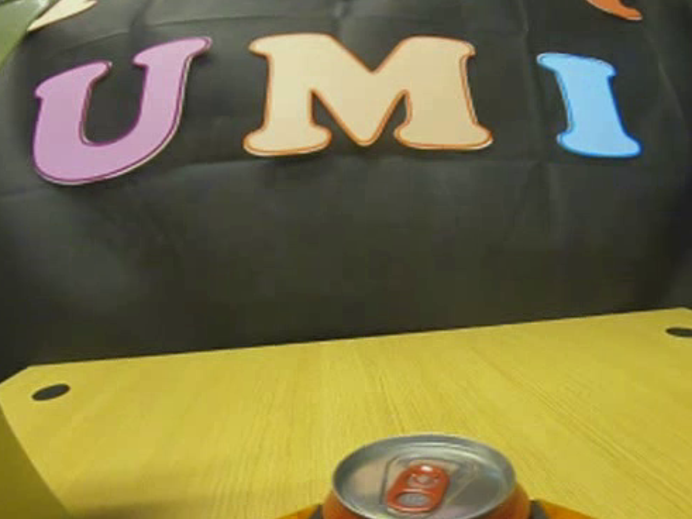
Prompt: closer to camera: point 286,181 or the wooden table seen at 603,420? Return JSON.
Response: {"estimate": "wooden table seen at 603,420"}

Prompt: Which is the far one, point 224,475 or point 603,288? Return JSON.
Response: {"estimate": "point 603,288"}

Prompt: Judging from the image, how far is point 658,168 from the wooden table seen at 603,420, in centimeters? No need to be exact. Return JSON.
Response: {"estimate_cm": 61}

Prompt: In this picture, how far from the camera is point 323,44, in centimeters? No need to be exact. Return JSON.
Response: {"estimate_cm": 64}

Prompt: From this vantage point, how far off is point 658,168, in centimeters? No need to be exact. Return JSON.
Response: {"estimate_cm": 64}

